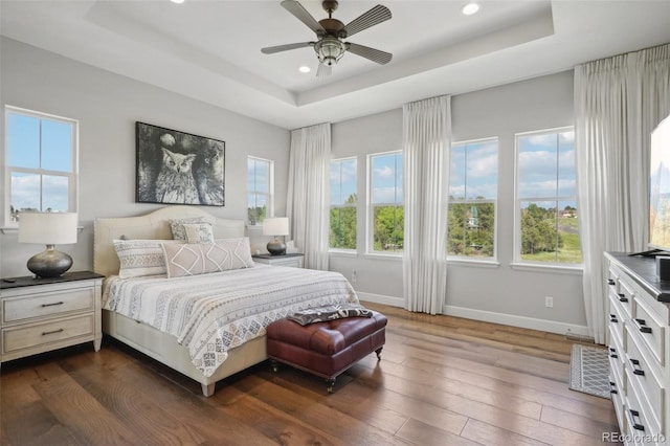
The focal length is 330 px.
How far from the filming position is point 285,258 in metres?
5.03

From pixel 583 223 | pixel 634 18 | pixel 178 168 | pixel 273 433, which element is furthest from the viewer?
pixel 178 168

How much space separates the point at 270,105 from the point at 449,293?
361 centimetres

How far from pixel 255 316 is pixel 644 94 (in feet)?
13.5

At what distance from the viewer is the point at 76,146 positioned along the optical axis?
3.50 meters

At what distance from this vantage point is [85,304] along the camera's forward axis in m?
3.08

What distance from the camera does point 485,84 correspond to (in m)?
4.02

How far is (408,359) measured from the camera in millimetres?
3000

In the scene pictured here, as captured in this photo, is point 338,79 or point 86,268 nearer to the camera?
point 86,268

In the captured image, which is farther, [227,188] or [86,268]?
[227,188]

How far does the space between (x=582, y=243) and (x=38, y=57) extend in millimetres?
5776

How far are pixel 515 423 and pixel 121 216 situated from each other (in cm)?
421

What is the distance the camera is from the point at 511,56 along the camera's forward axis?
3322 mm

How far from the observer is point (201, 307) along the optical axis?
2430 millimetres

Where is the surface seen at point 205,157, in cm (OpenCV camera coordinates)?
(-180, -91, 463)

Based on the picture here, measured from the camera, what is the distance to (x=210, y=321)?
2.34 m

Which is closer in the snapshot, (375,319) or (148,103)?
(375,319)

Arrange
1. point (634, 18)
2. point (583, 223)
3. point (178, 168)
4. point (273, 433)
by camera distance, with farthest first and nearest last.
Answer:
point (178, 168), point (583, 223), point (634, 18), point (273, 433)

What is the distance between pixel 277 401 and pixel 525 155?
3780 mm

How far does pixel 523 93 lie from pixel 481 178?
1076 mm

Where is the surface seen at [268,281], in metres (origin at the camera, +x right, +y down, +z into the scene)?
(-0.63, 0.55, 3.16)

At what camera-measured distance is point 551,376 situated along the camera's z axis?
2672 mm

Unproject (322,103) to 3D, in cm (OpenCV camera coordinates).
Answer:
(-17, -169, 470)
